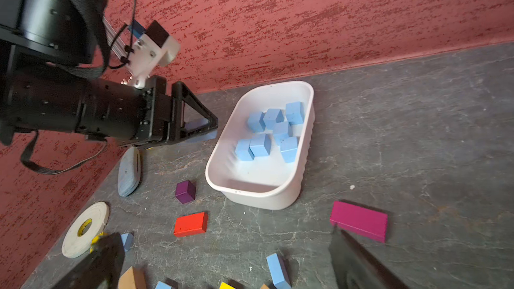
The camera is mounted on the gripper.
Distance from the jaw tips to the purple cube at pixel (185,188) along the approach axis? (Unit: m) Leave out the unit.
0.277
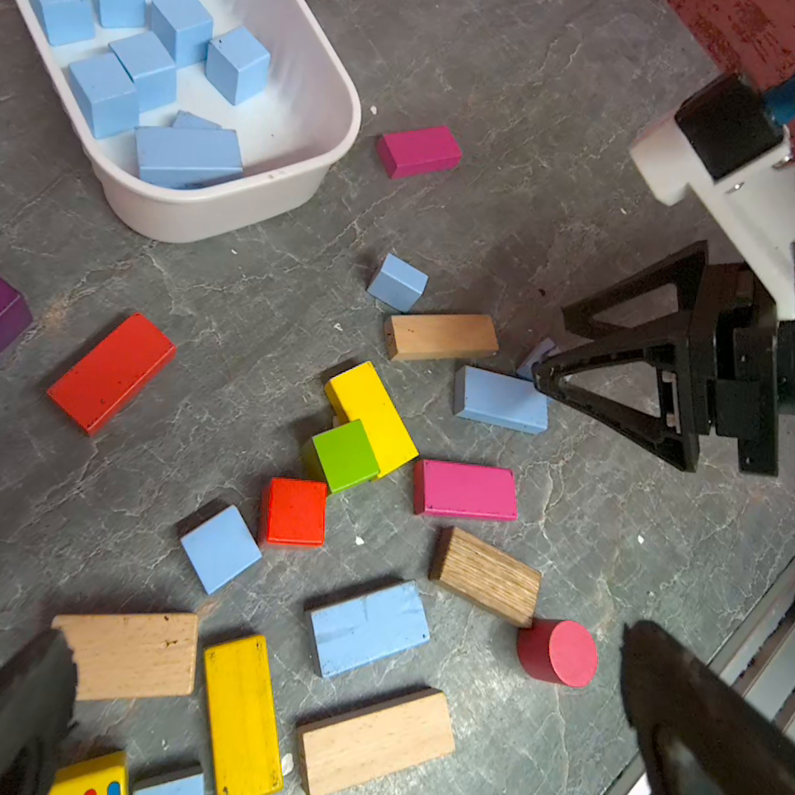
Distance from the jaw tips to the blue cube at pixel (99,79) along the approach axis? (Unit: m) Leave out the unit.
0.300
